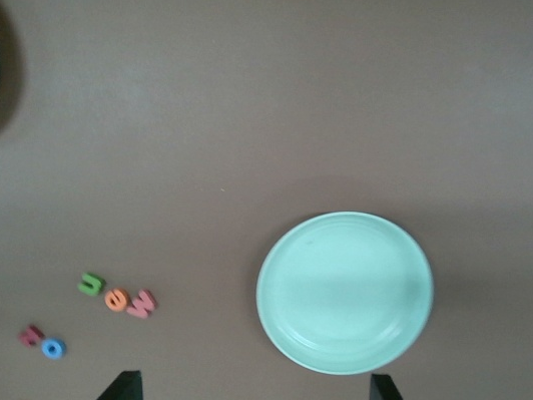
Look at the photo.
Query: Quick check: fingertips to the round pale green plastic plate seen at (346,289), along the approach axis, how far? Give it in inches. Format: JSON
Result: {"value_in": 11.6}
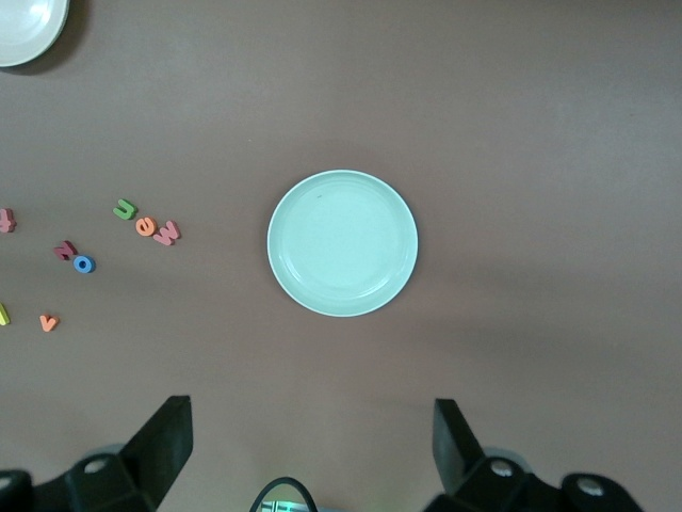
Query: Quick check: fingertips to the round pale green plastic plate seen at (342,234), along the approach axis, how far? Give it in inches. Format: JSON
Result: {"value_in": 16.0}
